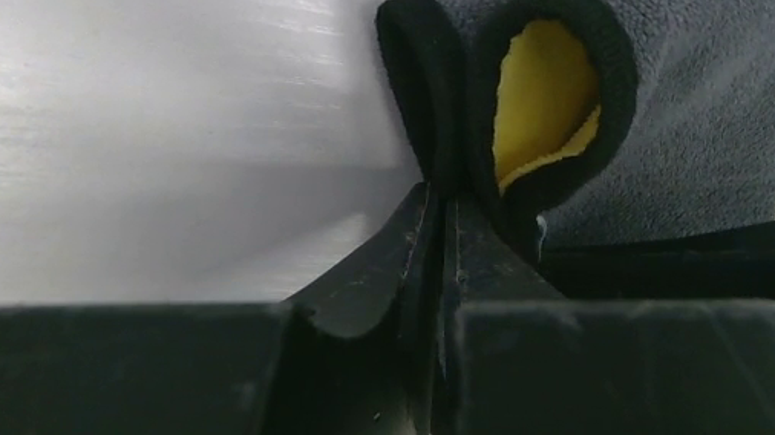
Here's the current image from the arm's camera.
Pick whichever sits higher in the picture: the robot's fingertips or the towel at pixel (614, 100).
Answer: In the picture, the towel at pixel (614, 100) appears higher than the robot's fingertips.
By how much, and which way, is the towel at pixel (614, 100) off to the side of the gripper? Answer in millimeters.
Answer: 38 millimeters right or so.
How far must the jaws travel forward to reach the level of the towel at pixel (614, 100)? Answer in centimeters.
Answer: Around 0.7 centimeters to go.
